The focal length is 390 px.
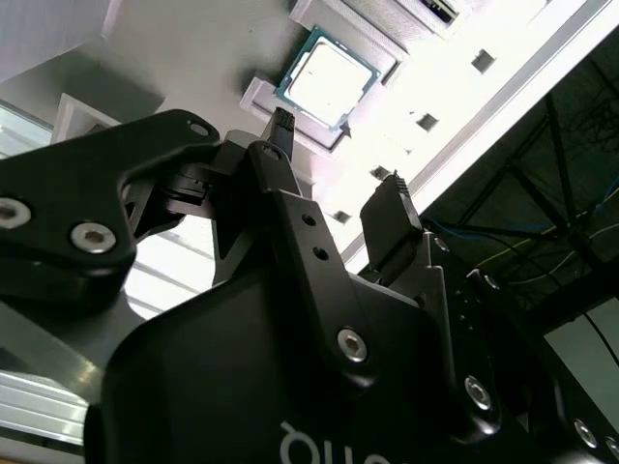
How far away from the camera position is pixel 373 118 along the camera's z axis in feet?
0.69

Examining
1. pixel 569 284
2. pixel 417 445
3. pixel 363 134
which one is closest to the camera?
pixel 417 445

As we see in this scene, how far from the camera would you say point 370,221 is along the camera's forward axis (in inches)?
6.03

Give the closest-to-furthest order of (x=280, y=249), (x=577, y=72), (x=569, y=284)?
(x=280, y=249) → (x=577, y=72) → (x=569, y=284)

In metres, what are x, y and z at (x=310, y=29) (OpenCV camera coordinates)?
(0.002, -0.090, 0.171)

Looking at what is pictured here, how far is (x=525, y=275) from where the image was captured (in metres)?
1.43

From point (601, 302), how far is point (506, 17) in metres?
1.13

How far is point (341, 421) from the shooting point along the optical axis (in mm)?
63

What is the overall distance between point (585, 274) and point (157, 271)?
1633 millimetres

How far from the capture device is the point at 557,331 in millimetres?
1140

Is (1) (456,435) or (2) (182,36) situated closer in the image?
(1) (456,435)

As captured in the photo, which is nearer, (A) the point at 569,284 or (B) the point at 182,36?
(B) the point at 182,36

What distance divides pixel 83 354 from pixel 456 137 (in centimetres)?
21.6

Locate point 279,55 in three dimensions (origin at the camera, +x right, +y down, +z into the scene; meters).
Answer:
(-0.014, -0.085, 0.186)

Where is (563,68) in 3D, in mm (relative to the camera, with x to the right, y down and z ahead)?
(132, -84, 195)

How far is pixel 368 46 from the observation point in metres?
0.17

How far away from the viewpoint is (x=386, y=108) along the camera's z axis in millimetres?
207

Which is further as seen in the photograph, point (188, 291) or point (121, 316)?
point (188, 291)

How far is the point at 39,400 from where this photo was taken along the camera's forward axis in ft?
1.33

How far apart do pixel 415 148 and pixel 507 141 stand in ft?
3.42

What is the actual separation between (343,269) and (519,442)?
0.169 feet

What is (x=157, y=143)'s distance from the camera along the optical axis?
9.4 centimetres

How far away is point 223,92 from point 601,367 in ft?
4.28
